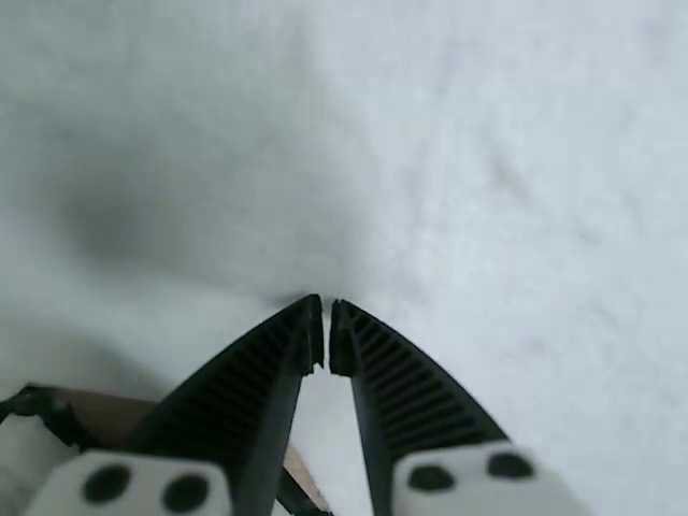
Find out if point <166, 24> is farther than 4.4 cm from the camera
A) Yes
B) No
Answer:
A
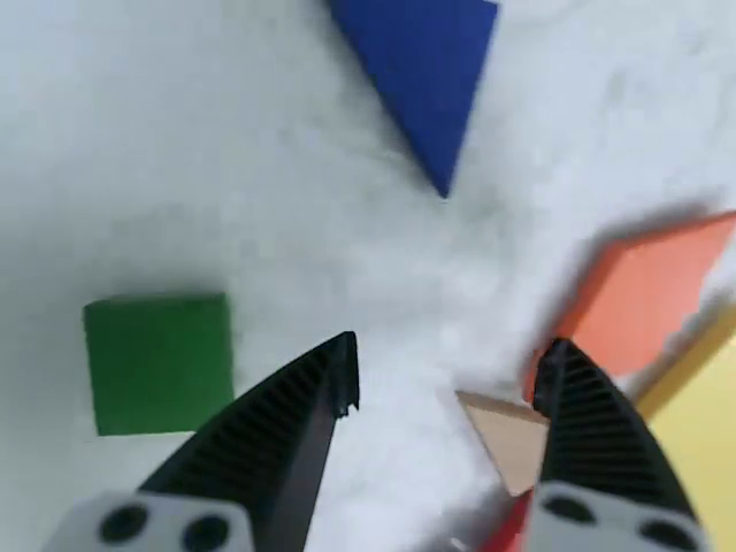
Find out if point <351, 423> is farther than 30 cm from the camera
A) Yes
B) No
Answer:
B
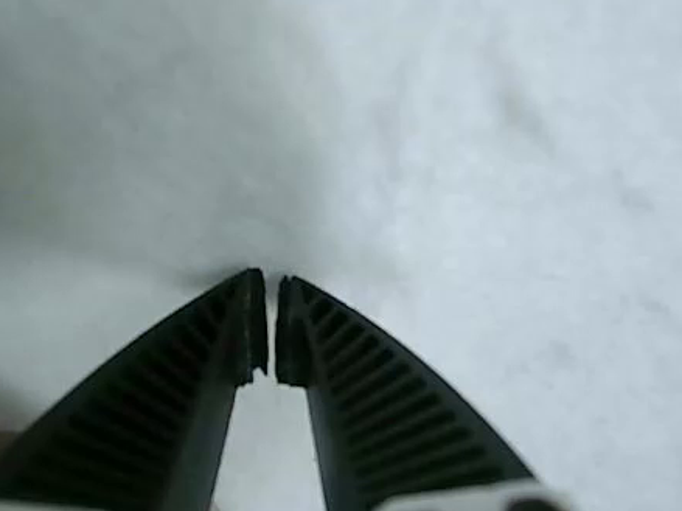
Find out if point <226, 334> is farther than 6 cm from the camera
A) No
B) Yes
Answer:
B
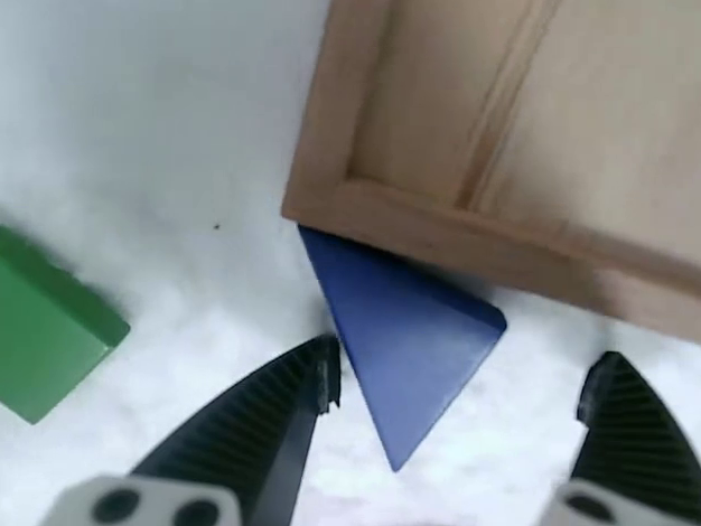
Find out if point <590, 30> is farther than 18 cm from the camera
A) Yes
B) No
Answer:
B
